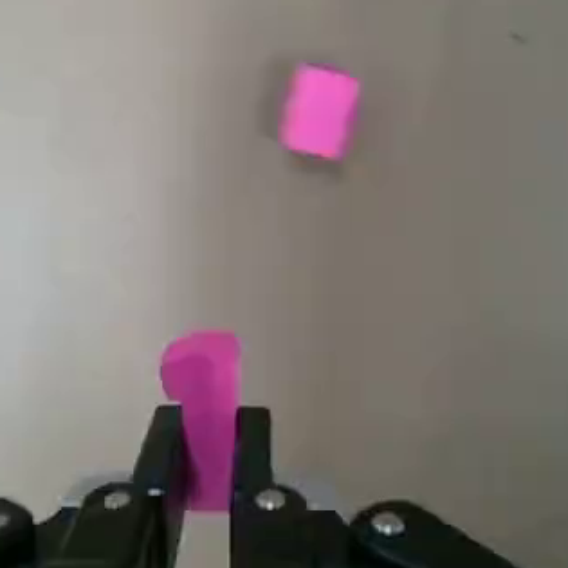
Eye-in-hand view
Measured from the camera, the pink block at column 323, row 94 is 26.9 cm away.
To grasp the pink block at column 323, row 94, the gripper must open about 2.7 cm.
